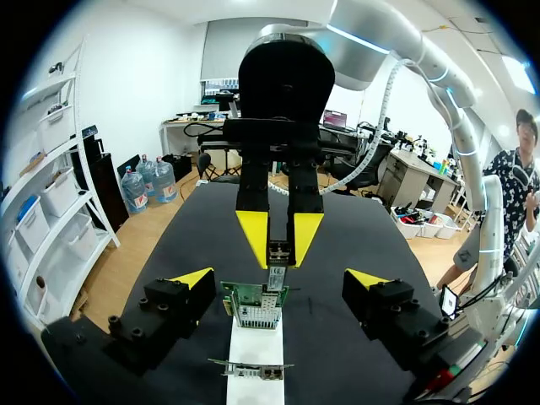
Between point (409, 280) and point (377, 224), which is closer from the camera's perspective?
point (409, 280)

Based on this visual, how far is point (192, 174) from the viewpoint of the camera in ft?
7.553

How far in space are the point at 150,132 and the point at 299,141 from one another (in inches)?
104.57

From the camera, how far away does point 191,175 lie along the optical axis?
225.9cm

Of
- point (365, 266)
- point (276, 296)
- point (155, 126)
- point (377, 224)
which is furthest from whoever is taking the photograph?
point (155, 126)

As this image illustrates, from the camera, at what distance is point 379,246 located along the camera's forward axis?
0.418m

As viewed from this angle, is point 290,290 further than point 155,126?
No

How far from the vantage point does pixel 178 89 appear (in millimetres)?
2049

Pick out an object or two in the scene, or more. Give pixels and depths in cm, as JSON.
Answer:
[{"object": "white rack", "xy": [257, 346], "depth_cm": 20.3}]

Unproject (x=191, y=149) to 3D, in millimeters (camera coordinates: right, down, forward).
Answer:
(-1643, -1065, 2939)

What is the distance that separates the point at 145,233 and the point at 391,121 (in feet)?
12.023

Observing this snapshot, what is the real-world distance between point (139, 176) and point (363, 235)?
1.952 m

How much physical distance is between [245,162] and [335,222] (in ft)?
1.329

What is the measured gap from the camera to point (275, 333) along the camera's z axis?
225 mm

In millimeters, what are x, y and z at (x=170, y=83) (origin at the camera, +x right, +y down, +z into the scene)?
(-1621, -1846, 1829)

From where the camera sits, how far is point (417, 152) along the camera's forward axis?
84.50 inches

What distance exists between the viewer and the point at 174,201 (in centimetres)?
172.4

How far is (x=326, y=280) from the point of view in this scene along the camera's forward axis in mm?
330
